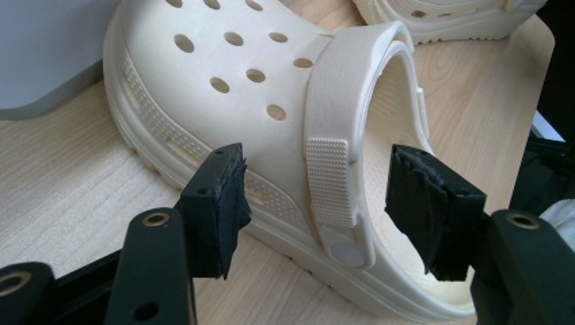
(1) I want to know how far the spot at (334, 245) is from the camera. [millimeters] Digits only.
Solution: 130
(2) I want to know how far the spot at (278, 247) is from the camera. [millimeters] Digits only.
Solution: 165
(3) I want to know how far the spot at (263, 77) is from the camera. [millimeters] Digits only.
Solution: 130
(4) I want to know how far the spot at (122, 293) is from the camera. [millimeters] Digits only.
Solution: 50
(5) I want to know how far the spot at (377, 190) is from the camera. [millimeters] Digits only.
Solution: 182
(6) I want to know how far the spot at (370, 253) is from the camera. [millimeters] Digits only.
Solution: 125
